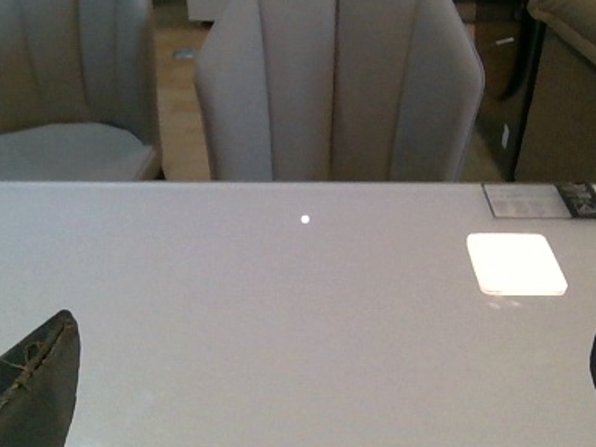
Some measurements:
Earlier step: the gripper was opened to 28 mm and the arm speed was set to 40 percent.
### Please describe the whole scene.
A pale tabletop fills most of the view, with a bright white square and a printed card or paper toward the right side. Grey padded chairs stand behind the table, with a brown piece of furniture at the upper right. Dark gripper parts show at the left and right edges.

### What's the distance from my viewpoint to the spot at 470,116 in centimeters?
93.4 cm

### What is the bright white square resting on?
A pale, smooth tabletop

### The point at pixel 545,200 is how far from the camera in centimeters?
79.7 cm

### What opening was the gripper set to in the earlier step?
The gripper was opened to 28 mm.

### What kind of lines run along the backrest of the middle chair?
Vertical seams run down the backrest, dividing it into panels.

